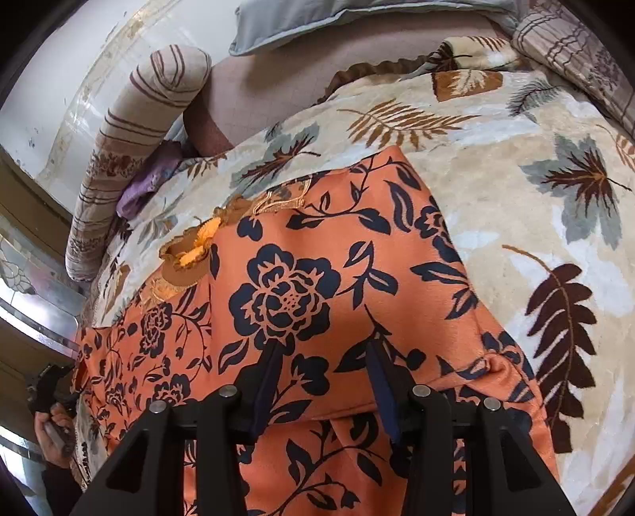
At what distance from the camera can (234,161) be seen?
36.8 cm

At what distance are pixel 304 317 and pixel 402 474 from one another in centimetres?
11.2

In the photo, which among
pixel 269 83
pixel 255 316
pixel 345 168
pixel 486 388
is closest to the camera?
pixel 486 388

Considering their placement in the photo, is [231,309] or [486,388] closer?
[486,388]

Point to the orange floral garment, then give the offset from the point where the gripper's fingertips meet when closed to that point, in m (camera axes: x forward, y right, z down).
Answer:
[318,255], offset (0.045, -0.004, -0.054)

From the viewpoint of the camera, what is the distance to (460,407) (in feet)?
0.22

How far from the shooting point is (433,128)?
0.677 feet

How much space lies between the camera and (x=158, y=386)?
19.4cm

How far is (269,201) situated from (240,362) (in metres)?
0.15

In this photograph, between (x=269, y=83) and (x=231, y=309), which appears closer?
(x=231, y=309)

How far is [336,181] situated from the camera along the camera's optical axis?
0.20 m

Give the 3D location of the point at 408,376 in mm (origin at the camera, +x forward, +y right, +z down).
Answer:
(84, 33, 37)

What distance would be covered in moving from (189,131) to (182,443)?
1.904 feet

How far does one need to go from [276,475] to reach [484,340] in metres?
0.14

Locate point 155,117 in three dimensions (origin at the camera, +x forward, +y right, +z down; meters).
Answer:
(0.277, -0.288, -0.282)

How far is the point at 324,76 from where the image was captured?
1.026 ft

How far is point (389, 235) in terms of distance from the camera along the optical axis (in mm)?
161

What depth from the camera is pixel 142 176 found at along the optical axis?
39.1cm
